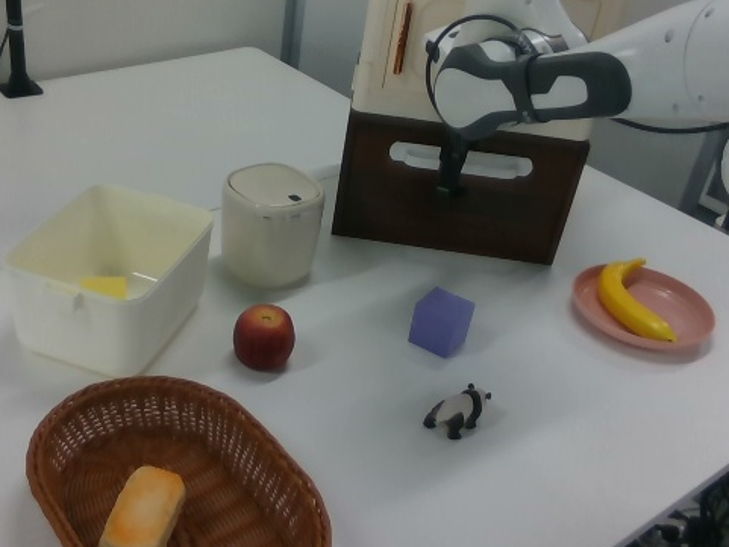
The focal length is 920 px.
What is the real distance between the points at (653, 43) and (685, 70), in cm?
4.0
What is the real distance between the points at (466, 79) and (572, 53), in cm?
12.9
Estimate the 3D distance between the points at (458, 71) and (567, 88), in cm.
14.3
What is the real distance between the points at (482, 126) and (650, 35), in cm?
21.1
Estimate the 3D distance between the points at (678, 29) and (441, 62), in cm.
39.2
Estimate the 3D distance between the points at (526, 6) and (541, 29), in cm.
3.0
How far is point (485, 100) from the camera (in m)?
0.956
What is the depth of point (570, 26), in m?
1.002
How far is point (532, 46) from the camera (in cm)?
98.4
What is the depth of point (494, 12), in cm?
102.4
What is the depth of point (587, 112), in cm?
86.0
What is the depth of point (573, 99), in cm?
86.4
